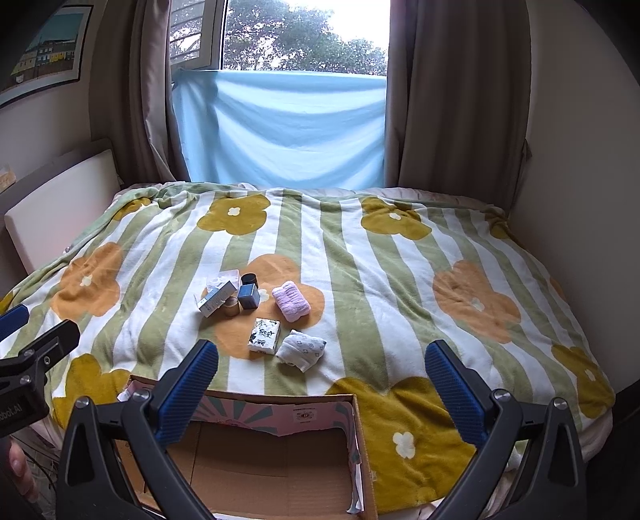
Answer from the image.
- which is deeper pixel [466, 445] or pixel [130, 157]
- pixel [130, 157]
- Give me the range from the camera to pixel [231, 244]. (in inches)
- 25.8 inches
- I'm trying to tell which is farther from the camera, pixel [259, 470] or pixel [497, 101].
- pixel [497, 101]
- Please tell me the depth of pixel [375, 450] as seen from the camera. (in inches)
- 10.7 inches
- Please give distance of pixel [466, 445] from pixel [375, 450]. (in inches)
- 5.8 inches
- I'd like the distance from the camera to pixel [359, 78]. (in inches)
- 34.1 inches
- What's the distance between pixel [231, 244] and pixel [497, 101] (inches)?
- 50.4 inches
